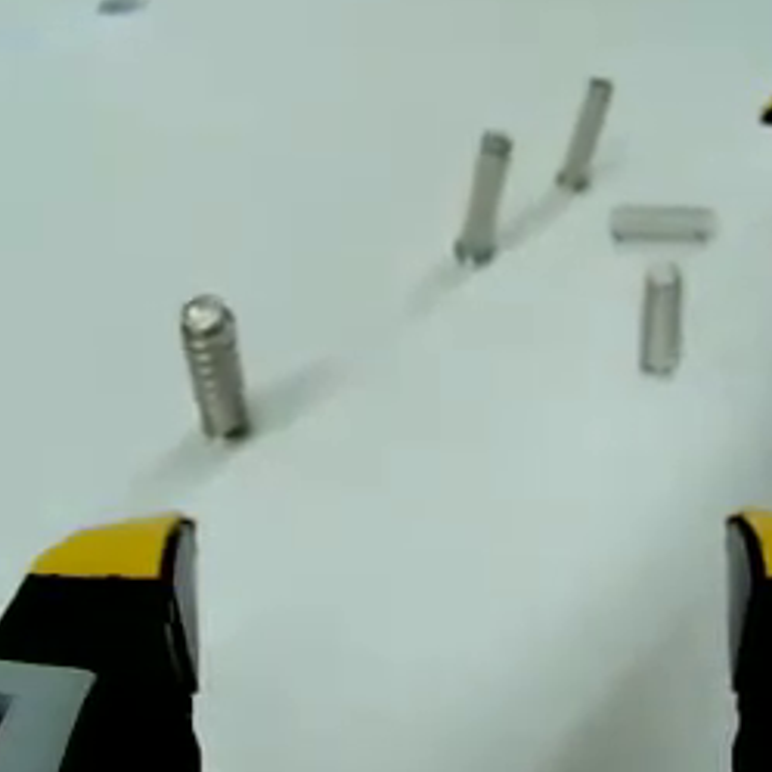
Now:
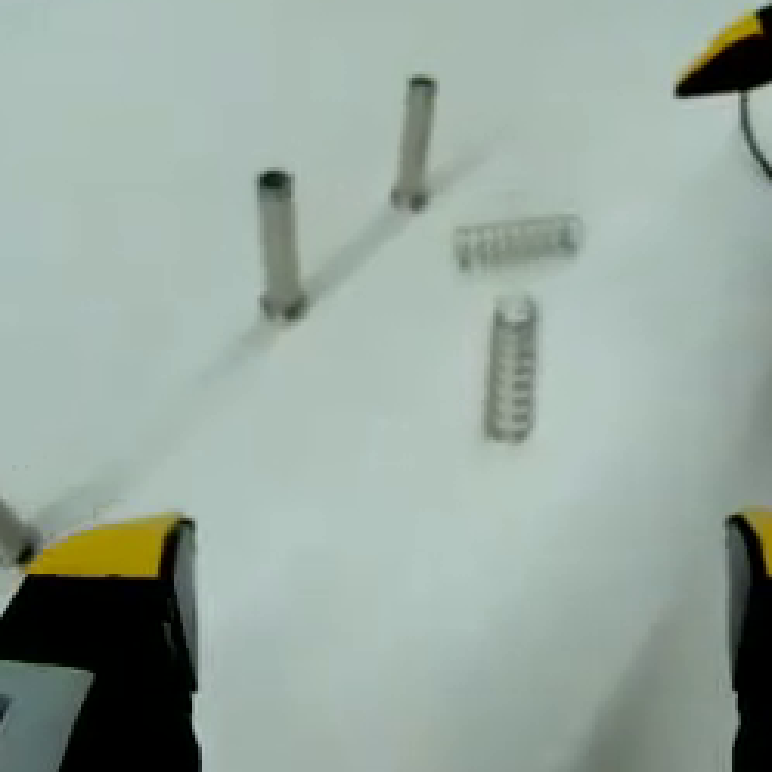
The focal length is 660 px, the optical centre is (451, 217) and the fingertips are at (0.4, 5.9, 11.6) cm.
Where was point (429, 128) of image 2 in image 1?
[600, 123]
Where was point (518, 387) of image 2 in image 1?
[668, 335]
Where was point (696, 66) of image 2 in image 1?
out of view
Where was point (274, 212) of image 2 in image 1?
[487, 168]
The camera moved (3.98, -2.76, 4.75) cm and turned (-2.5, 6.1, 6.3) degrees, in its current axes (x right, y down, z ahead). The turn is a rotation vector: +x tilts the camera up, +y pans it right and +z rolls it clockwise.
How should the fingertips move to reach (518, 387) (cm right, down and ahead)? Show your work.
Match in image 1: (668, 335)
Lens distortion: small
With the camera's turn undone = (668, 335) rotated by (2.5, -6.1, -6.3) degrees = (601, 283)
Parallax in y = 283 − 387 = -104 px
Pixels from centre = 283 − 217 = 66 px
Depth = (focal length × move down − pixels from centre × move ahead) / parallax = (660 × (-2.76) − 66 × 4.75) / (-104) = (-1821.6 − 313.5) / (-104) = -2135.1 / (-104) = 20.5 cm
Right of the camera = (x − centre x) × depth / focal length = (518 − 451) × 20.5 / 660 = 2.1 cm
Down from the camera = (y − centre y) × depth / focal length = (387 − 217) × 20.5 / 660 = 5.3 cm
Offset = (right, down, depth) − fingertips = (2.1, 5.3, 20.5) − (0.4, 5.9, 11.6) = (1.7, -0.6, 8.9) cm
Between the fingers? no
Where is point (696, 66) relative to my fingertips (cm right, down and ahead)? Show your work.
Match in image 1: out of view, so can't triangulate
Depth by eye ≈ 25.4 cm
Right of the camera ≈ 10.1 cm
Down from the camera ≈ -6.2 cm
Offset = (right, down, depth) − fingertips = (10.1, -6.2, 25.4) − (0.4, 5.9, 11.6) = (9.7, -12.1, 13.8) cm
Between the fingers? no
